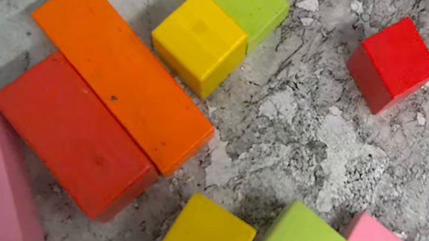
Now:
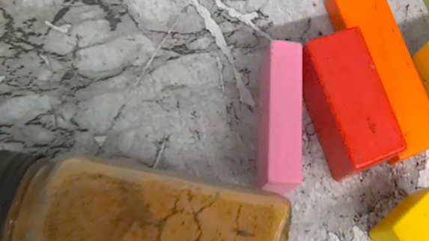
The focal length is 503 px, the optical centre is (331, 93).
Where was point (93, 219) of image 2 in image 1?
out of view
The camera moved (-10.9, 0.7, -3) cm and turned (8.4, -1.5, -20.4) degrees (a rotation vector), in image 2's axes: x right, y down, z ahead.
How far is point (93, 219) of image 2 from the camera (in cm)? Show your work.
In image 1: out of view, so can't triangulate
Estimated depth ≈ 16.5 cm
